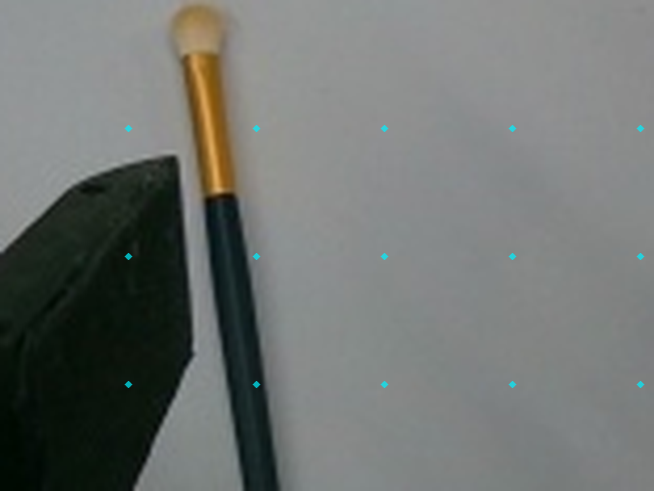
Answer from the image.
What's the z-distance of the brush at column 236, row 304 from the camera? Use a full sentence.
In camera coordinates, the brush at column 236, row 304 has a depth of 19.1 centimeters.
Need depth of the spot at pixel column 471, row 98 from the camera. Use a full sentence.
The camera sees the spot at pixel column 471, row 98 at a depth of 20.8 centimeters.
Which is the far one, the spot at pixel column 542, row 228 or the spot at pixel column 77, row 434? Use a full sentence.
Measured from the camera, the farther of the spot at pixel column 542, row 228 and the spot at pixel column 77, row 434 is the spot at pixel column 542, row 228.
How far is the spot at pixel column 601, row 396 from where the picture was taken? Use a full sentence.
Measured from the camera, the spot at pixel column 601, row 396 is 18.7 centimeters away.
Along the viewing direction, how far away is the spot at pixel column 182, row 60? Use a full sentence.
From where the picture was taken, the spot at pixel column 182, row 60 is about 21.0 centimeters away.
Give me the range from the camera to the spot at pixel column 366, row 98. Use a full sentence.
The z-distance from the camera to the spot at pixel column 366, row 98 is 21.0 centimeters.
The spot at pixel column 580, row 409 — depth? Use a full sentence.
Along the camera's viewing axis, the spot at pixel column 580, row 409 is 18.6 centimeters out.
